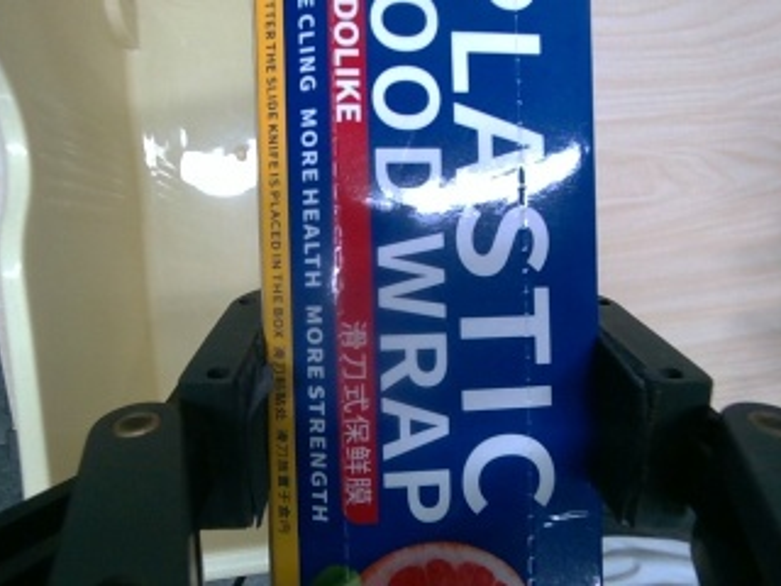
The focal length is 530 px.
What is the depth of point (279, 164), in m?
0.082
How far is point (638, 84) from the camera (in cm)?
39.9
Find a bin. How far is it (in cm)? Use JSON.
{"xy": [120, 76], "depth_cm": 33.5}
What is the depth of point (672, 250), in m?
0.417
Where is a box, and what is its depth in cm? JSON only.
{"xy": [428, 201], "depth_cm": 8.4}
